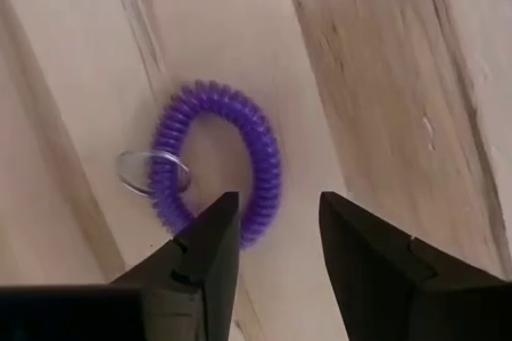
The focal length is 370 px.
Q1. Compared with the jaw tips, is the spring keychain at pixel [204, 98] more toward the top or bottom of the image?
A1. top

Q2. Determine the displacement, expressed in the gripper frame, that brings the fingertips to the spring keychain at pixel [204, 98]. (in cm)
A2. 2.5 cm left, 2.8 cm up, 1.9 cm forward

